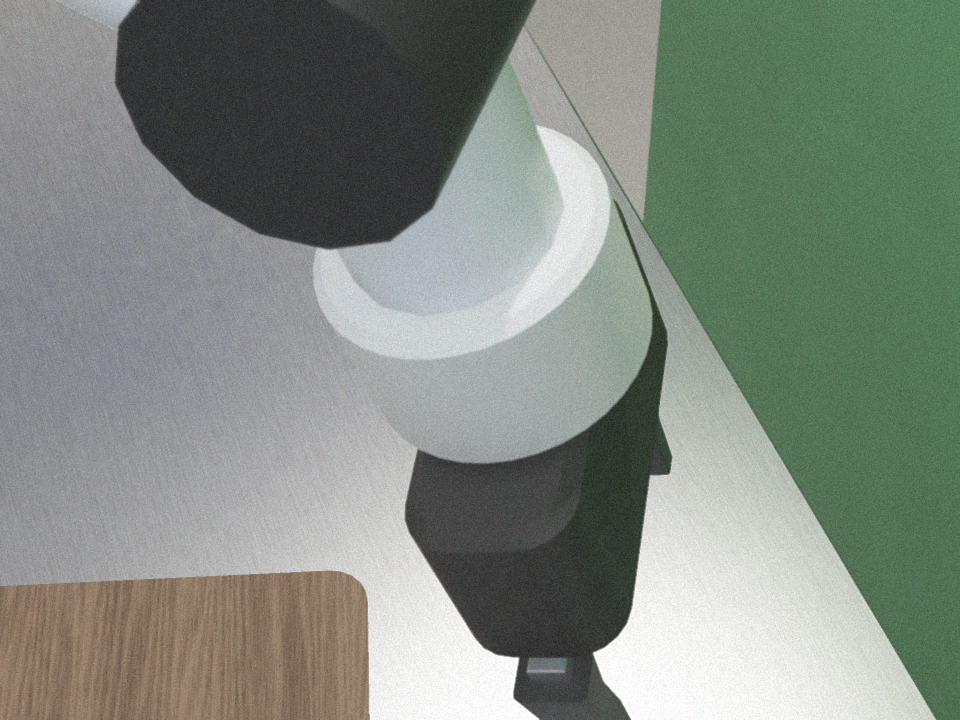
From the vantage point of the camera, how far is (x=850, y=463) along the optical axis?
1.000 m

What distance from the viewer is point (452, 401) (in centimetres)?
42.8

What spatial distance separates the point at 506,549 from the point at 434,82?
0.439ft

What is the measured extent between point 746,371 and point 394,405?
0.694 metres

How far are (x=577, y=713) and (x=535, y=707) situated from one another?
1.1 cm

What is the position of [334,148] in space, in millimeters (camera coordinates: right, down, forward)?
(-28, -41, 361)

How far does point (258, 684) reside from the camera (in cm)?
66.2

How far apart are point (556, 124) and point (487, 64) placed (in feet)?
1.614

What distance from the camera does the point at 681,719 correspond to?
65.3 cm

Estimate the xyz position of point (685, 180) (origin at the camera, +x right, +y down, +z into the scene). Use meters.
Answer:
(0.123, -0.108, 1.125)

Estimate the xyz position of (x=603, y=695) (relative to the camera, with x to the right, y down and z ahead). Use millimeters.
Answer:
(33, 89, 496)

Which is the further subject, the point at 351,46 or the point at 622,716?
the point at 622,716

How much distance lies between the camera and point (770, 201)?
100.9 centimetres

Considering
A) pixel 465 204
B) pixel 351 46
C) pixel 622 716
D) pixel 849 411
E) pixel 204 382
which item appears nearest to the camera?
pixel 351 46

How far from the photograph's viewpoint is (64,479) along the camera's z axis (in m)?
0.724

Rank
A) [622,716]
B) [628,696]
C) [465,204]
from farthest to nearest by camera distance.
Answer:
1. [628,696]
2. [622,716]
3. [465,204]

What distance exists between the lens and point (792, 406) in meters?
1.058

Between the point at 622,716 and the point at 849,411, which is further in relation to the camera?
the point at 849,411

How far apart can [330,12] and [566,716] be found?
0.225 m

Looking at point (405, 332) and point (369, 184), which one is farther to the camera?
point (405, 332)

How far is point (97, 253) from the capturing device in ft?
2.636

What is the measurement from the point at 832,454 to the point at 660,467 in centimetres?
46.2

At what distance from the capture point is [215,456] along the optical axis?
73.1cm
